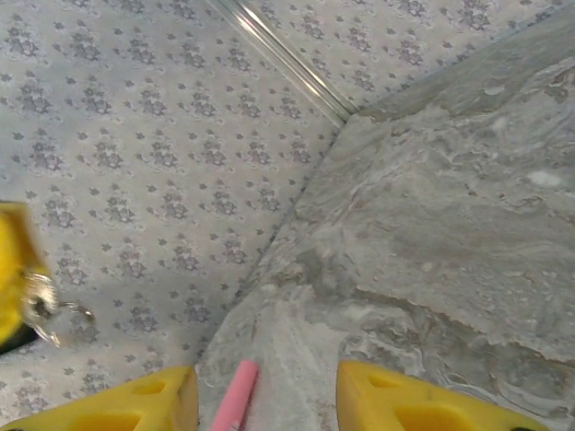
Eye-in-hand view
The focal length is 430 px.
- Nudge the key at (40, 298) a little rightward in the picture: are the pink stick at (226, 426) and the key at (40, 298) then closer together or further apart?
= closer together
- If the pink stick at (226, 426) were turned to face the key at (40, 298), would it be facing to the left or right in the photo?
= left
